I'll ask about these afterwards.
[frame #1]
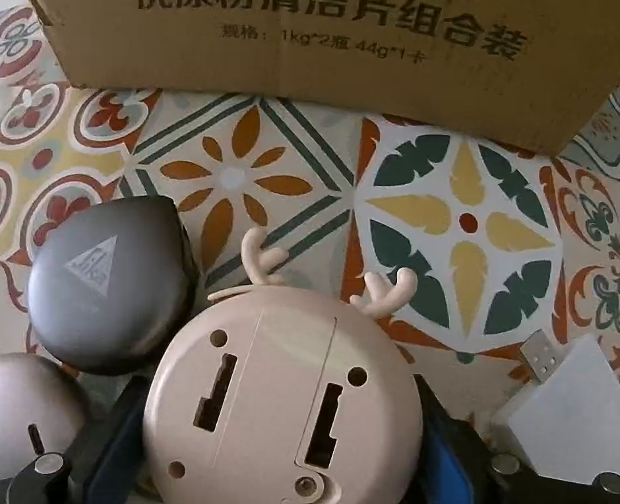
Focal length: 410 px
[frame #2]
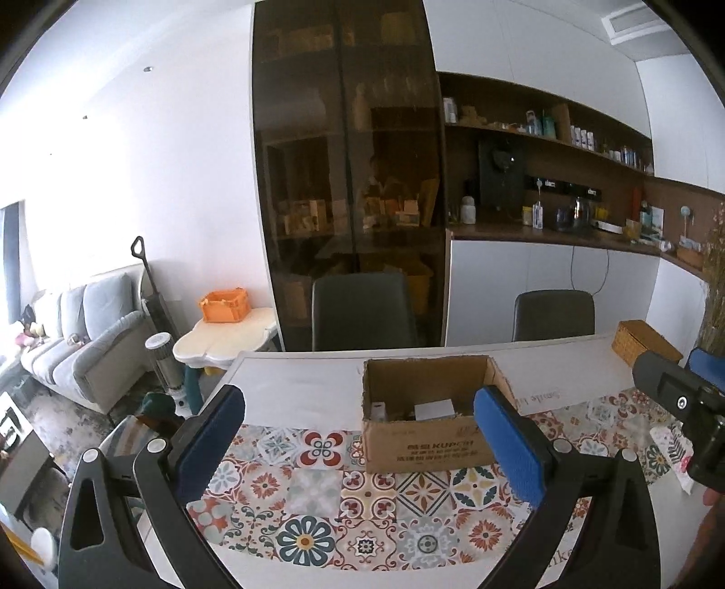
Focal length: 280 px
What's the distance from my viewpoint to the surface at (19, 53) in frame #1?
approximately 0.182 m
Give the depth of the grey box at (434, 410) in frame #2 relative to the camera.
approximately 0.488 m
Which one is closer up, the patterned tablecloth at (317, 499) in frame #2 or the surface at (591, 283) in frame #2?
the patterned tablecloth at (317, 499) in frame #2
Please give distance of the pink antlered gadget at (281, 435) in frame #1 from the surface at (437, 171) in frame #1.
approximately 0.117 m
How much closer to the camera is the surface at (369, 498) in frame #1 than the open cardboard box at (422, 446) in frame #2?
0.295 m
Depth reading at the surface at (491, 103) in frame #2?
approximately 1.075 m
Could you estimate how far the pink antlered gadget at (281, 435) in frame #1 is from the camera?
approximately 0.081 m
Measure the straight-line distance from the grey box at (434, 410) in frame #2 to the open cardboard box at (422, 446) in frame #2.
approximately 0.127 m
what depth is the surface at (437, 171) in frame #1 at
approximately 0.154 m
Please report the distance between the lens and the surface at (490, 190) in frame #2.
approximately 1.271 m
